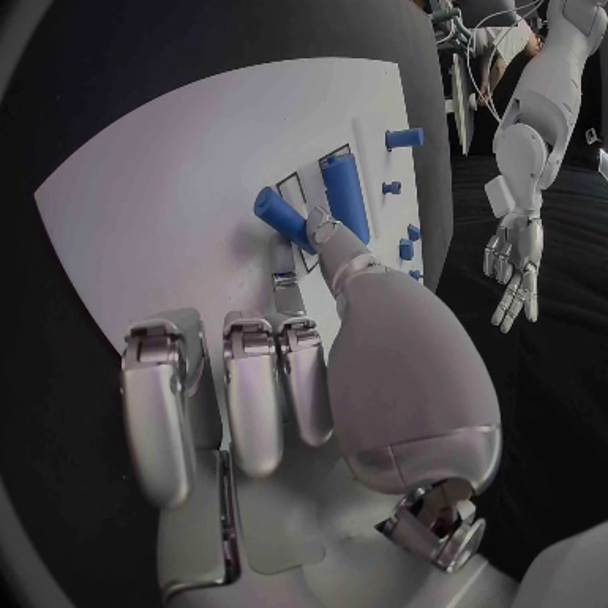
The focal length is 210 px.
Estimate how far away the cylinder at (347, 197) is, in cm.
15.2
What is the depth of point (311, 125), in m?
0.147
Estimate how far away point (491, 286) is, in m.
0.864
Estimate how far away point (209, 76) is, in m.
0.086
